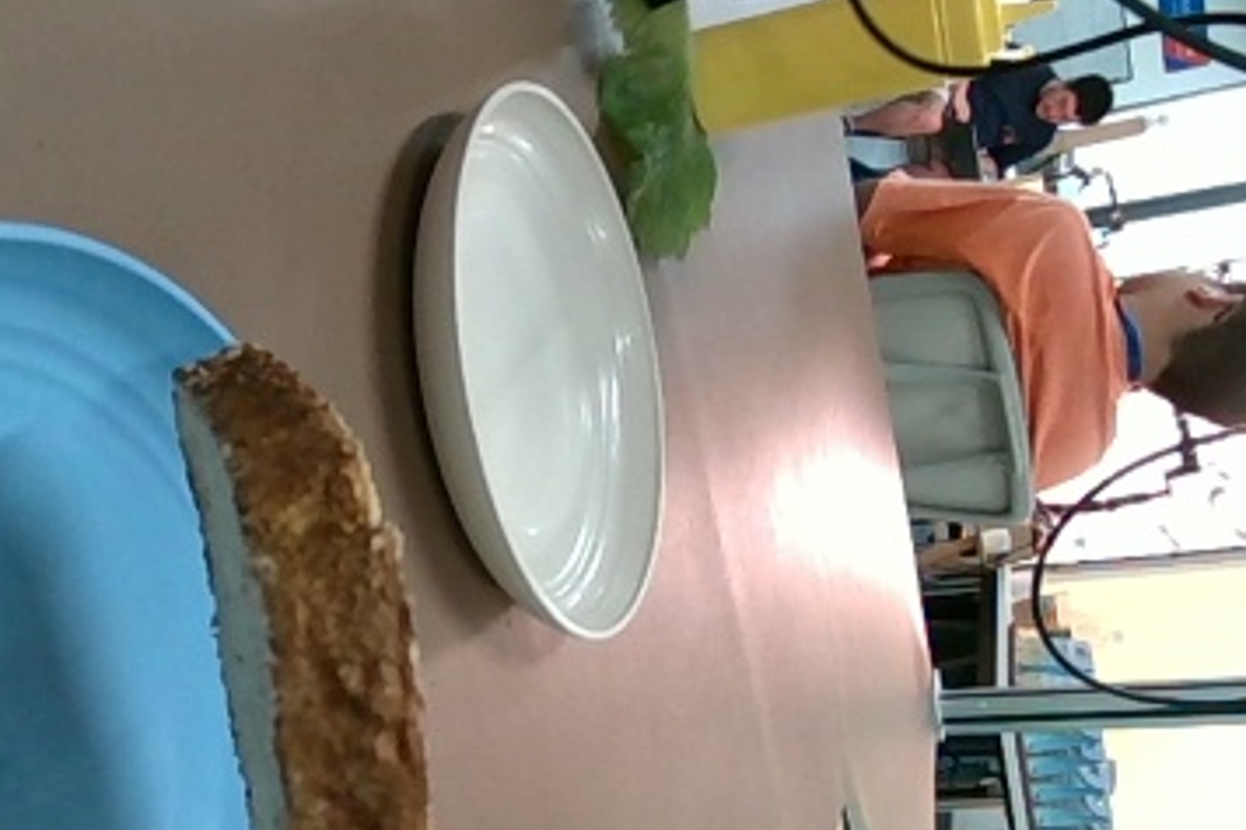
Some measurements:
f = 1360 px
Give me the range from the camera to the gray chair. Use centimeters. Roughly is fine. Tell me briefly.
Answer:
Roughly 213 cm.
